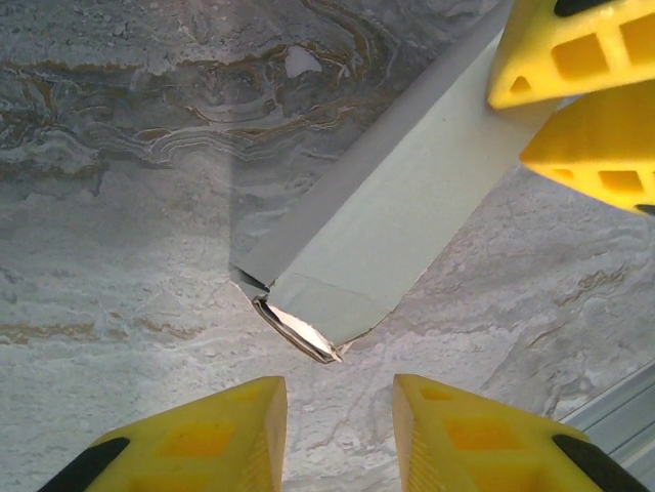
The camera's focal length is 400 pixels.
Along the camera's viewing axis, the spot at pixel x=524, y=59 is 9.2 cm out.
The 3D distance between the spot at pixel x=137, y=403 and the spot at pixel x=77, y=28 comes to 19.6 cm.
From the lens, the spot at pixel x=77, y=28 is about 20.2 cm away.
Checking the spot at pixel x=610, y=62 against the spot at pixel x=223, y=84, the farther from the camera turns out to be the spot at pixel x=223, y=84.
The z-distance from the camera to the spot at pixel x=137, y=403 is 21.1 cm.
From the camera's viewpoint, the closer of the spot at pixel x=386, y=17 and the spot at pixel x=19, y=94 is the spot at pixel x=19, y=94.
